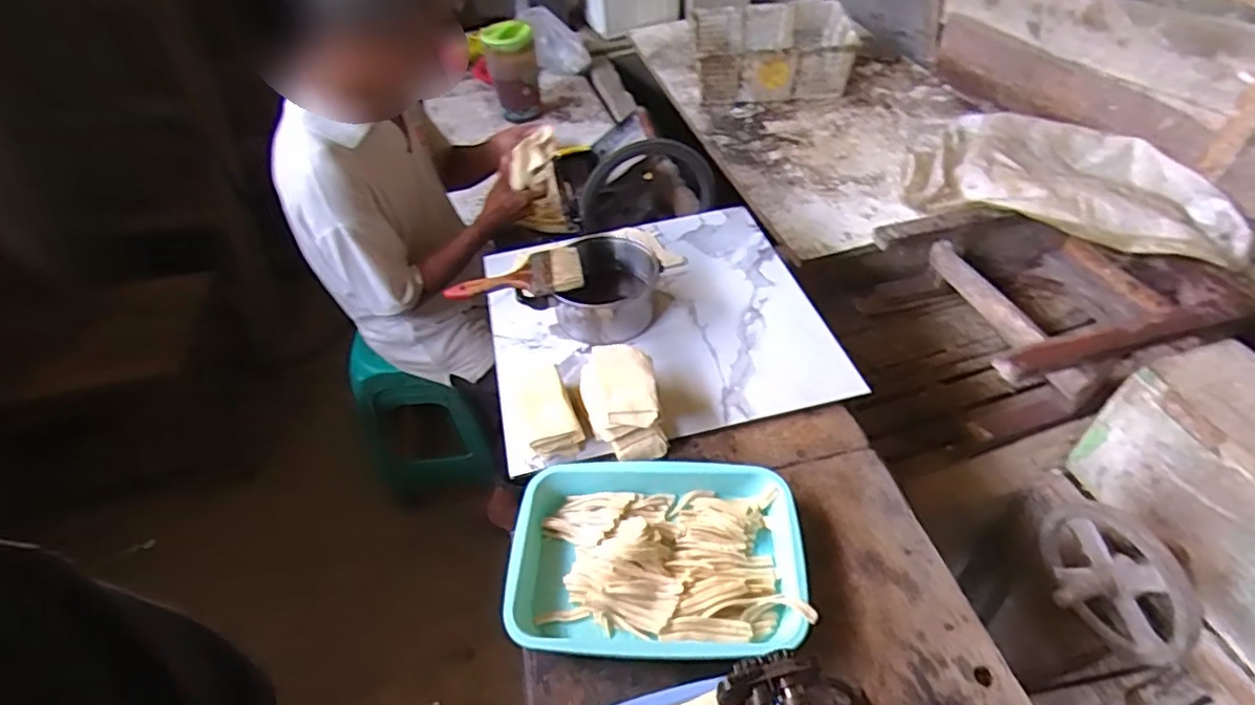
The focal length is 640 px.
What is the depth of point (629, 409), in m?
0.802
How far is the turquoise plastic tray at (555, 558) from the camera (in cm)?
71.5
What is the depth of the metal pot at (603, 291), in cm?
99.9
